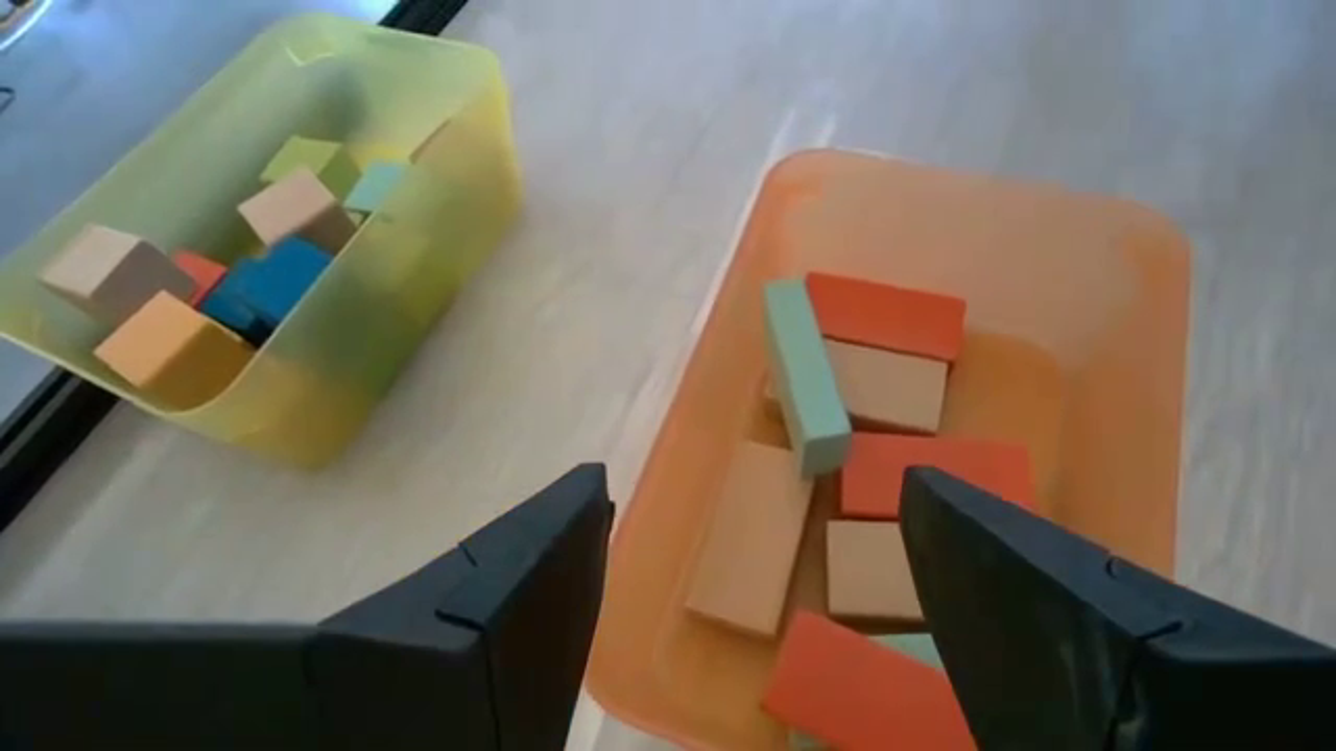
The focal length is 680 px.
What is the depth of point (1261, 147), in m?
0.293
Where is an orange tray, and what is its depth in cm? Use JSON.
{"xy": [1065, 261], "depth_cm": 22.4}
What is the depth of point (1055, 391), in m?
0.245
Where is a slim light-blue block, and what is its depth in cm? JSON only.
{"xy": [819, 426], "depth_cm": 20.1}
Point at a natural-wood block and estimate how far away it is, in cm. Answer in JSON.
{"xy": [748, 551], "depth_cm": 21.3}
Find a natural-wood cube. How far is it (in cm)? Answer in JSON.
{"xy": [295, 209], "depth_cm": 25.2}
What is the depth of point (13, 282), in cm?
24.9
